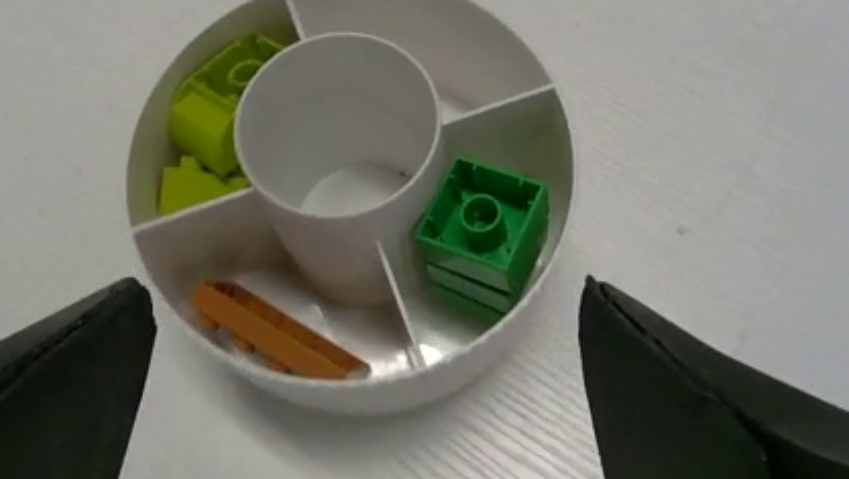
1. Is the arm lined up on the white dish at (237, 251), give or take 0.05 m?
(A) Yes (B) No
B
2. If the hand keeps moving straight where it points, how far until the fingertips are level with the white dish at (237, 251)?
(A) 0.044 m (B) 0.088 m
B
